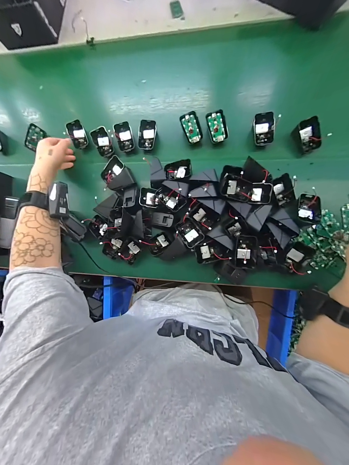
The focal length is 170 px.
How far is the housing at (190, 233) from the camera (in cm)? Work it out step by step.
Edges: (180, 222), (197, 244)
Actual size ≈ 6.5 cm
Size in pixels = √((197 - 180)² + (244 - 222)²) = 28 px
Depth = focal length · actual size / size in pixels = 170 · 6.5 / 28 = 39.5 cm
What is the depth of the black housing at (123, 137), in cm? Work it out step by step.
Edges: (120, 123), (128, 153)
Actual size ≈ 8.3 cm
Size in pixels = √((128 - 120)² + (153 - 123)²) = 31 px
Depth = focal length · actual size / size in pixels = 170 · 8.3 / 31 = 45.5 cm
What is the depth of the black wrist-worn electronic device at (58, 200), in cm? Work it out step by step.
Edges: (58, 181), (59, 219)
Actual size ≈ 7.5 cm
Size in pixels = √((59 - 58)² + (219 - 181)²) = 38 px
Depth = focal length · actual size / size in pixels = 170 · 7.5 / 38 = 33.6 cm
